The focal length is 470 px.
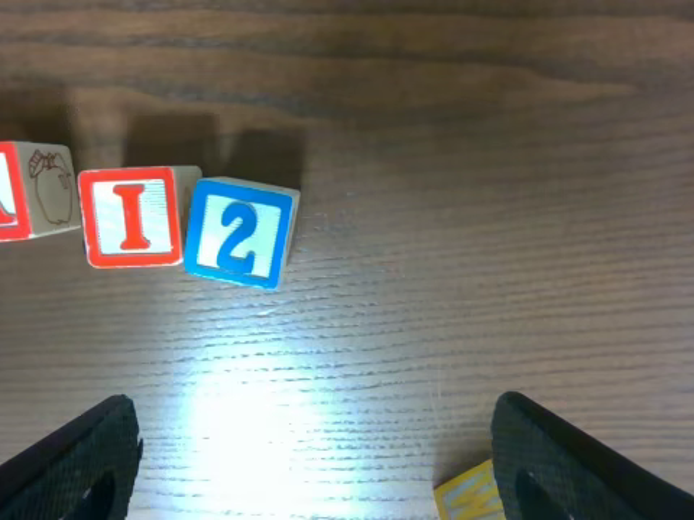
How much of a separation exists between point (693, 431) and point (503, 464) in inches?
5.63

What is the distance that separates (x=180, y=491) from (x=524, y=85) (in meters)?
0.201

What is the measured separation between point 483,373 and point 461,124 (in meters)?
0.091

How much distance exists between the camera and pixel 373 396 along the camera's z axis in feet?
0.594

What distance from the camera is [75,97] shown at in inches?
6.18

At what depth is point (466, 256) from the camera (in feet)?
0.565

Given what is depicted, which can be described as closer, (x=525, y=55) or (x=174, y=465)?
(x=525, y=55)

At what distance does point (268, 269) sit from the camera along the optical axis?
139 mm

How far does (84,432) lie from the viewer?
0.074 meters

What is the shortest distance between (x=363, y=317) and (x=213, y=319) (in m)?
0.056

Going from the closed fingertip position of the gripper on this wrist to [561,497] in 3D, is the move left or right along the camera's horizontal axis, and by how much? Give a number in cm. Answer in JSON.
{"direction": "right", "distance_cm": 3.8}

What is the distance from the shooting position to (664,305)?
17.8cm

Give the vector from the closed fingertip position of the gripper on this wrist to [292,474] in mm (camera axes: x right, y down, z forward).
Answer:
(-14, 52, 92)

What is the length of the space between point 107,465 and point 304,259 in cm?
10.1

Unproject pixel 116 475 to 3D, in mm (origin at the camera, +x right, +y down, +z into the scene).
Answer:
(-43, 41, 84)

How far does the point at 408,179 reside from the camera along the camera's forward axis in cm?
16.6

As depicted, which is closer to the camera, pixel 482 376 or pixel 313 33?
pixel 313 33

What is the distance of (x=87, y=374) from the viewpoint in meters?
0.176

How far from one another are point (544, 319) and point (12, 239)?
182 mm

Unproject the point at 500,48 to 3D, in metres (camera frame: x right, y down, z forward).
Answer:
(0.051, -0.070, 0.159)

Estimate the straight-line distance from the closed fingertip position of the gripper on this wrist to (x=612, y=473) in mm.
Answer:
53

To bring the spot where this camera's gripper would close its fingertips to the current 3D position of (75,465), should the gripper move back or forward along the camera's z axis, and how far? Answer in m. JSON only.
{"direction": "back", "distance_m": 0.024}

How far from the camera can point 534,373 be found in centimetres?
18.1

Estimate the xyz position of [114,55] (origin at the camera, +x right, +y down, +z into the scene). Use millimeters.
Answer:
(-80, -71, 155)
